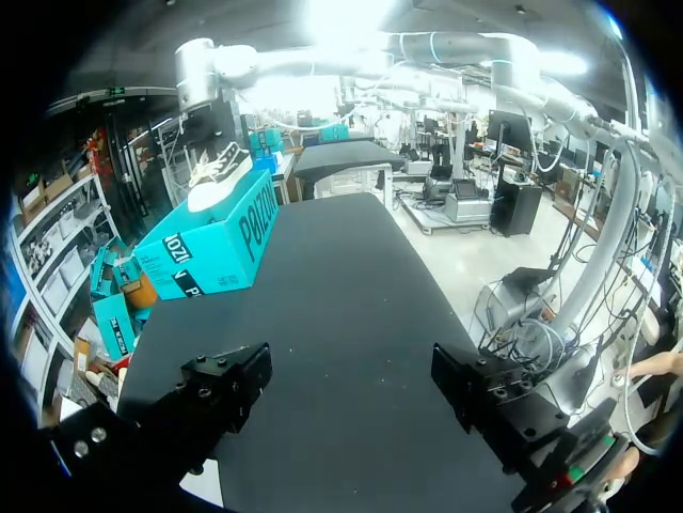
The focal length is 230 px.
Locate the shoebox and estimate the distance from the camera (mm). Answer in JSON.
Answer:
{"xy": [213, 250], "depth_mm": 371}

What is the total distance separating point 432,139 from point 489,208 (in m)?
1.80

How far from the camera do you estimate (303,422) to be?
0.23 m

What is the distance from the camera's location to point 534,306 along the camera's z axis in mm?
783

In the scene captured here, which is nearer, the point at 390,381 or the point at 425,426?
the point at 425,426

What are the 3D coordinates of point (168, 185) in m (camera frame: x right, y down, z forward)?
(-3.099, -1.352, 2.772)

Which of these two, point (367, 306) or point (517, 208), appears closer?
point (367, 306)

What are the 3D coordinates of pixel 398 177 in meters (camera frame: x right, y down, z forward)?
(0.703, -1.210, 2.958)

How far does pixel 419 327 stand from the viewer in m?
0.34

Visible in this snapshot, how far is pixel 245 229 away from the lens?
0.44 meters

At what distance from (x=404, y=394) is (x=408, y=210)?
2090 millimetres

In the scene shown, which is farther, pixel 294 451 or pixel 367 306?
pixel 367 306

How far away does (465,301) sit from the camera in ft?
4.02

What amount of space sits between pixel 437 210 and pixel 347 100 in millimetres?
1307

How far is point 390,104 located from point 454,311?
2369 millimetres

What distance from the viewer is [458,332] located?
317 mm

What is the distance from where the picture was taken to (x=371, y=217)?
643 mm

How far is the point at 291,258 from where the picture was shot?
1.679ft
